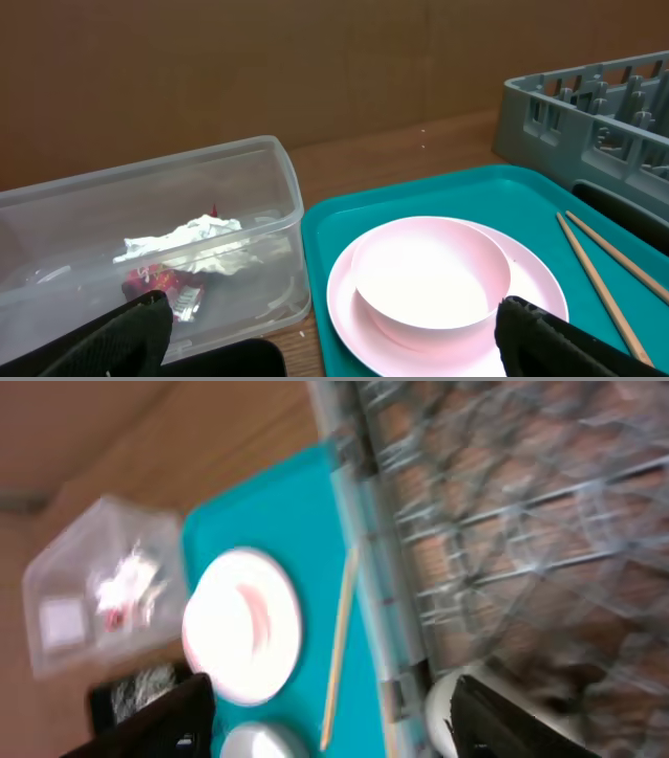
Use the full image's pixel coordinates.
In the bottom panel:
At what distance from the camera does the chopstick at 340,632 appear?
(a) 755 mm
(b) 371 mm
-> (b) 371 mm
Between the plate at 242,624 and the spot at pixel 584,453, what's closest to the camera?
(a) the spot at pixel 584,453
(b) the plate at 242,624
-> (a) the spot at pixel 584,453
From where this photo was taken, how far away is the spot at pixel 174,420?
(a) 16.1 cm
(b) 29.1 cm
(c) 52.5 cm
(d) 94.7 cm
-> (c) 52.5 cm
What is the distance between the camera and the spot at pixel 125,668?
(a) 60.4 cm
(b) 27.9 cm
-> (a) 60.4 cm
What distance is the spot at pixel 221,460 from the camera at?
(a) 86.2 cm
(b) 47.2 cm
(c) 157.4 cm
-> (b) 47.2 cm
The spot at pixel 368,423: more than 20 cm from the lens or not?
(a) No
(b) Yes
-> (b) Yes
